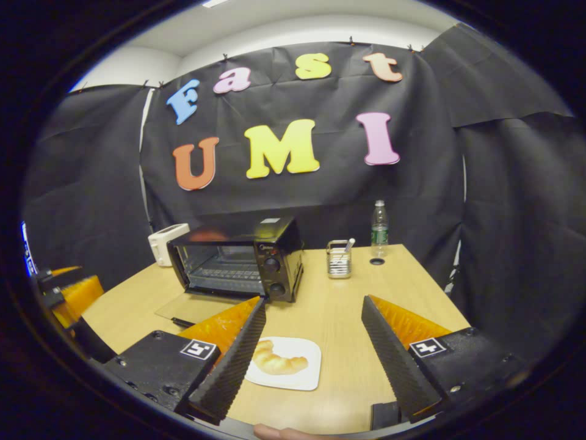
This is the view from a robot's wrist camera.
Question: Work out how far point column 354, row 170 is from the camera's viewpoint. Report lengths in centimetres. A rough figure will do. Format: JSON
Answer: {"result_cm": 84}

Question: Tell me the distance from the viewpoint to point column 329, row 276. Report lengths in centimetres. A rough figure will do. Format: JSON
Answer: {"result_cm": 59}

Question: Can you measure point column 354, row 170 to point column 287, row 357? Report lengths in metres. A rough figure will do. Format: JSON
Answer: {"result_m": 0.84}

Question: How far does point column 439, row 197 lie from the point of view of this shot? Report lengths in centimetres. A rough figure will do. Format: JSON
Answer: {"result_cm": 75}

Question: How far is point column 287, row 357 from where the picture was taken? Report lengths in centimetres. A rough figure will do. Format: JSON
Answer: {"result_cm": 27}

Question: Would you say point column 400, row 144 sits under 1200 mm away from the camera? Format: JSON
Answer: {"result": true}

